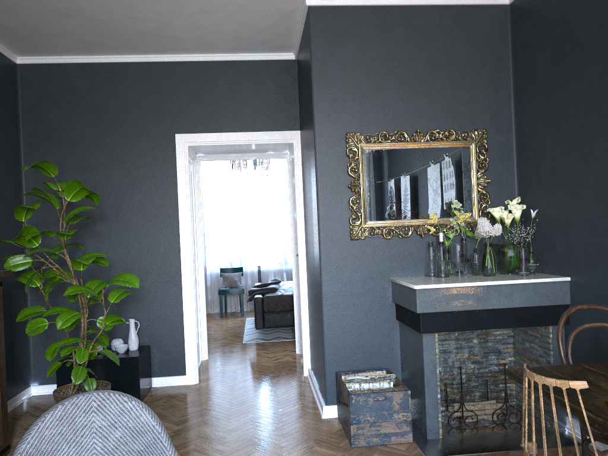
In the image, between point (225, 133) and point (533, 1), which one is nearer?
point (533, 1)

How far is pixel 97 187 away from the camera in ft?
15.6

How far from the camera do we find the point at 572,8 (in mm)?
3154

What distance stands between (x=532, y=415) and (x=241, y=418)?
2.56m

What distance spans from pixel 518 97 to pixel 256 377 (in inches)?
129

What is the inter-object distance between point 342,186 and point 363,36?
1.10m

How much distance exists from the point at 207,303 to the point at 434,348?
6.56 metres

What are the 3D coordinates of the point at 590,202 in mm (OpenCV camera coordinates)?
(1666, -199, 3062)

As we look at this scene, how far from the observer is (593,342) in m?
3.09

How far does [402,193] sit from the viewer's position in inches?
150

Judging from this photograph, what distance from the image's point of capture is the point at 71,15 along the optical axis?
3865 mm

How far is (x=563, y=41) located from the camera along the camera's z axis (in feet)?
10.7

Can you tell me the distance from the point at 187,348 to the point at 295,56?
2839 millimetres

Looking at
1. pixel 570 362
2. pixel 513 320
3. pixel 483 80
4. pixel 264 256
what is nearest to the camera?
pixel 570 362

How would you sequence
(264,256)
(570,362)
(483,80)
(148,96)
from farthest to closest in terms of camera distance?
(264,256), (148,96), (483,80), (570,362)

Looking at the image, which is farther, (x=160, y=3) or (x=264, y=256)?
(x=264, y=256)

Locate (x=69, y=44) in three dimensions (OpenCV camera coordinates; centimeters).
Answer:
(-197, -161, 442)

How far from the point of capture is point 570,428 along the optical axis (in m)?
3.31

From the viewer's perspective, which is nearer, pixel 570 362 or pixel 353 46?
pixel 570 362

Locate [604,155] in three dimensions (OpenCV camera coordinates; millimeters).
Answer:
(1667, -451, 2924)

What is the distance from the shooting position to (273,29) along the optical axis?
169 inches

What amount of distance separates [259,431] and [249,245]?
5.97 metres

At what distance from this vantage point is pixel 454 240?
152 inches
